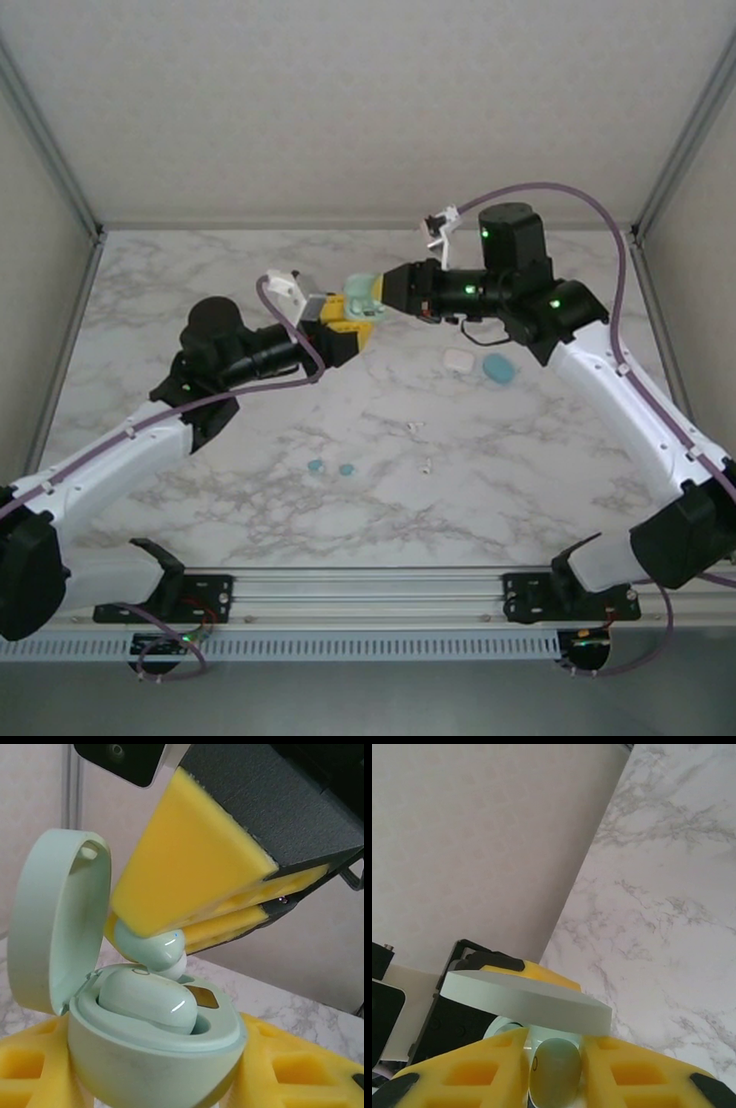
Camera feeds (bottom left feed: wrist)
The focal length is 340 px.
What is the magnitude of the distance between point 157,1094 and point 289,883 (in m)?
0.069

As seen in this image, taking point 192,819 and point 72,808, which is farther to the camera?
point 72,808

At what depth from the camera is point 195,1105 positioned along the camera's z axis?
70mm

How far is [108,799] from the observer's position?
74.4 cm

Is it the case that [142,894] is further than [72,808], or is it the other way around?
[72,808]

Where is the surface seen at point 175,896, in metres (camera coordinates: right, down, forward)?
(-0.002, -0.007, 0.082)

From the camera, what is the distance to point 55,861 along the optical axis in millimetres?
73

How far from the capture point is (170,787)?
0.080 metres

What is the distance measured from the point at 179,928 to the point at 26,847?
27.48 inches

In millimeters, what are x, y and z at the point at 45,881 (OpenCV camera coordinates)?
(-30, -10, 71)

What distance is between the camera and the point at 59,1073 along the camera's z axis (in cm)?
6.4

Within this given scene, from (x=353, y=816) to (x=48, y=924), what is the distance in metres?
0.094

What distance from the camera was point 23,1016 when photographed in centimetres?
48.7

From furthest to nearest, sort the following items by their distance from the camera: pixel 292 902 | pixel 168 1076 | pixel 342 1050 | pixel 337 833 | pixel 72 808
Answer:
pixel 72 808
pixel 342 1050
pixel 292 902
pixel 337 833
pixel 168 1076

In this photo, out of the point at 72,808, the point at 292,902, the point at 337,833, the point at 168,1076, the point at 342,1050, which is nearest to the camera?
the point at 168,1076

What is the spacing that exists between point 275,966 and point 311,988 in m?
0.088

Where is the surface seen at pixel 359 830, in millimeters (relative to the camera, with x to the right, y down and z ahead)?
(49, -26, 97)

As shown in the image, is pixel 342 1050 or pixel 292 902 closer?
pixel 292 902

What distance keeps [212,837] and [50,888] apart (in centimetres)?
3.8

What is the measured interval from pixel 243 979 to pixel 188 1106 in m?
0.643

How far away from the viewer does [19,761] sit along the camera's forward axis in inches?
23.63

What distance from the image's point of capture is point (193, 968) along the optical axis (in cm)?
69.9

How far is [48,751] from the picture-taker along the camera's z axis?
26.06 inches
